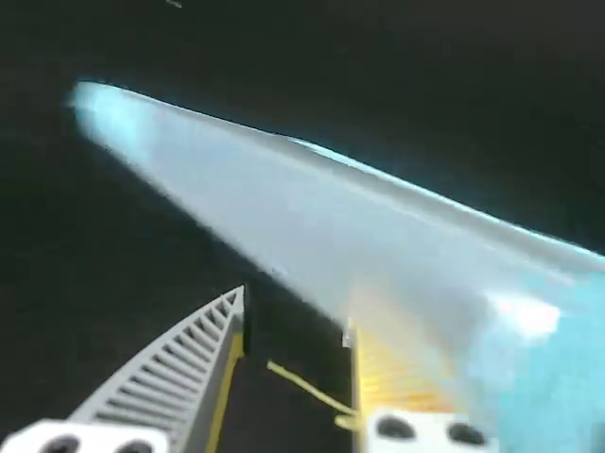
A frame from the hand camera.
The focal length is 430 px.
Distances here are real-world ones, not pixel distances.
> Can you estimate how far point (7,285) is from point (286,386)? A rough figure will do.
198 mm
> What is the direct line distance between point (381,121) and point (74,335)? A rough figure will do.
260 mm
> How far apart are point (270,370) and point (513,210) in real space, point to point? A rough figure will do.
178 mm
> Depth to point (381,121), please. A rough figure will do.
337 mm
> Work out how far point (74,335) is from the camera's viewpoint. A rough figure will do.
250 mm
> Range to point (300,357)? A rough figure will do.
224 mm
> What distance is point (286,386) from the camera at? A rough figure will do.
215 mm
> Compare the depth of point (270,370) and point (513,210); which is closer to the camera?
Point (270,370)
